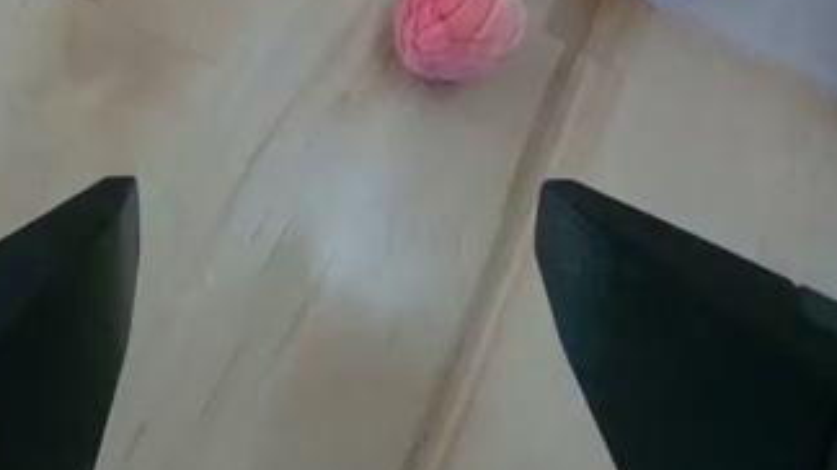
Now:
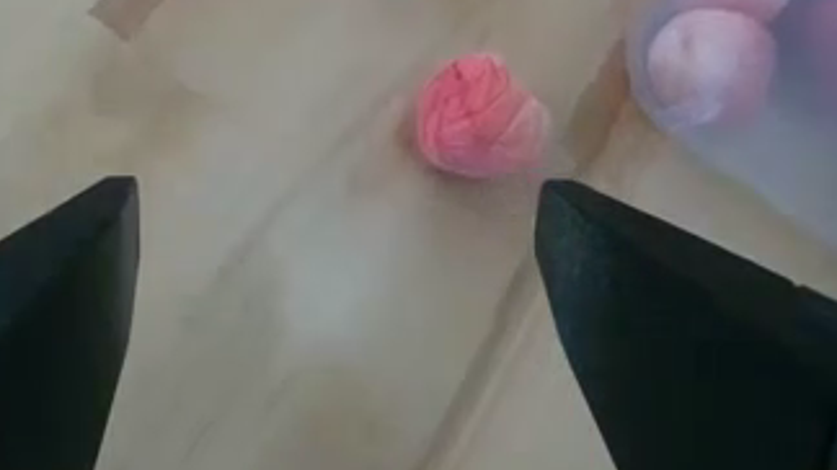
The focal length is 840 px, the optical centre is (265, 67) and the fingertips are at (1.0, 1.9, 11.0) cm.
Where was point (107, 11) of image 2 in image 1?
out of view
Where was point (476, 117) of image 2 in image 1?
[450, 19]
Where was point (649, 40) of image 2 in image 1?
out of view
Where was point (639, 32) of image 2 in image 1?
out of view
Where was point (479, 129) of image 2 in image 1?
[455, 31]
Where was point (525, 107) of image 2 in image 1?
[499, 1]
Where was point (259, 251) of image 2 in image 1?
[252, 188]
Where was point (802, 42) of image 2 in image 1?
out of view
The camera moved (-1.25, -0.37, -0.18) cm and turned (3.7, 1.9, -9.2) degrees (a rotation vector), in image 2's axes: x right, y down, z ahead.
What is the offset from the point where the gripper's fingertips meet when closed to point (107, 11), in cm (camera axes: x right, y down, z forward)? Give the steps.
Same point in image 1: out of view, so can't triangulate
Estimated depth ≈ 19.4 cm
Right of the camera = (x - centre x) · depth / focal length = (107 - 265) · 19.4 / 840 = -3.6 cm
Down from the camera = (y - centre y) · depth / focal length = (11 - 67) · 19.4 / 840 = -1.3 cm
From the fingertips = (right, down, depth) - fingertips = (-3.6, -1.3, 19.4) - (1.0, 1.9, 11.0) = (-4.6, -3.2, 8.4) cm
Between the fingers? no
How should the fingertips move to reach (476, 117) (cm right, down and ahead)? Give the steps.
Same point in image 1: (450, 19)
Lens distortion: small
Without the rotation = (450, 19) rotated by (-3.7, -1.9, 9.2) degrees = (422, 101)
Disparity in x = 422 - 476 = -54 px
Pixels from centre = 422 - 265 = 157 px
Depth = (focal length · move right - pixels from centre · move ahead) / disparity = (840 · (-1.25) - 157 · (-0.18)) / (-54) = (-1050 - (-28.26)) / (-54) = -1021.74 / (-54) = 18.9 cm
Right of the camera = (x - centre x) · depth / focal length = (476 - 265) · 18.9 / 840 = 4.7 cm
Down from the camera = (y - centre y) · depth / focal length = (117 - 67) · 18.9 / 840 = 1.1 cm
From the fingertips = (right, down, depth) - fingertips = (4.7, 1.1, 18.9) - (1.0, 1.9, 11.0) = (3.7, -0.8, 7.9) cm
Between the fingers? no
